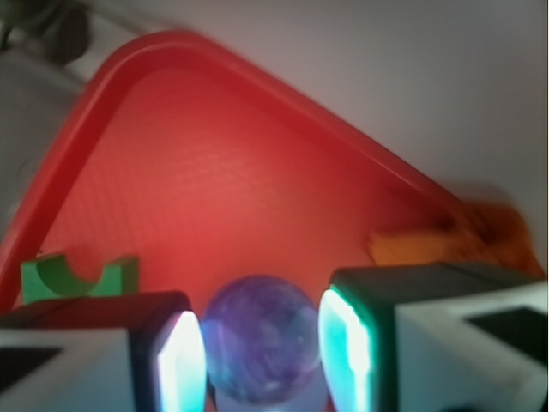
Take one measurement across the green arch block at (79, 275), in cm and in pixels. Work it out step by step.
Real size ≈ 6.8 cm
Endpoints: (21, 281), (138, 270)
Size in the image = √((138 − 21)² + (281 − 270)²) = 118 px
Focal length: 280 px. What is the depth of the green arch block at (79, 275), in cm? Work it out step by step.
Distance from the camera = focal length × real size / size in the image = 280 × 6.8 / 118 = 16.1 cm
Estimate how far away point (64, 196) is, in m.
0.171
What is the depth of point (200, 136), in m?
0.177
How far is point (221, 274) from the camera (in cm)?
18.7
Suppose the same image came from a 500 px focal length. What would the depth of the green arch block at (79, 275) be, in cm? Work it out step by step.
Distance from the camera = focal length × real size / size in the image = 500 × 6.8 / 118 = 28.8 cm
